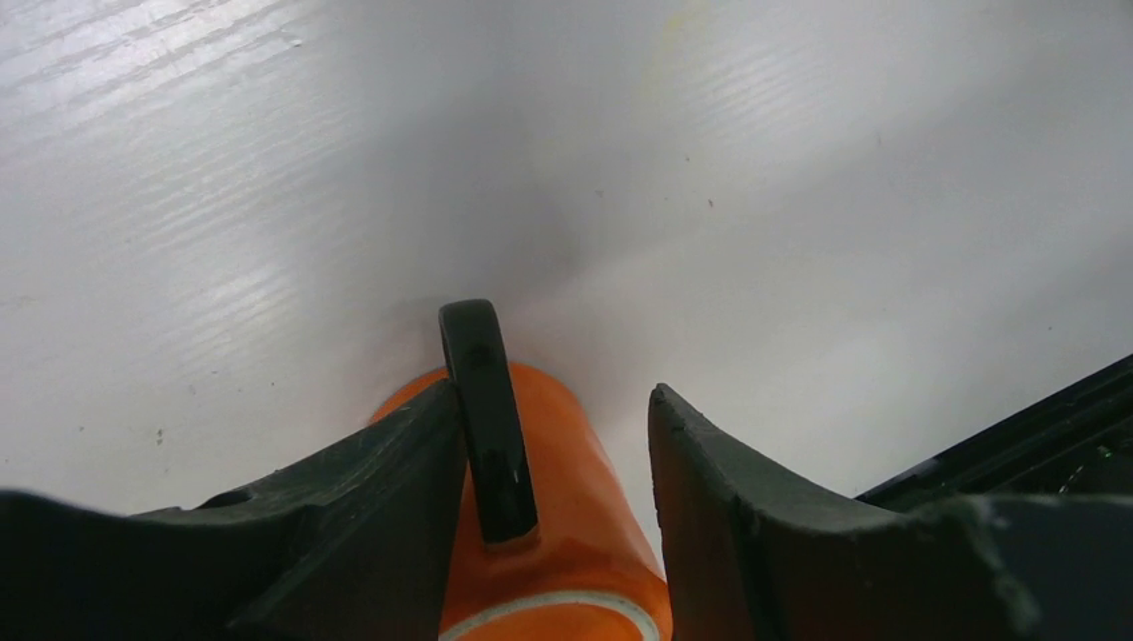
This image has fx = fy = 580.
The estimated length of the handle at column 477, row 374 is 6 cm.
The picture puts the handle at column 477, row 374 at a depth of 13 cm.
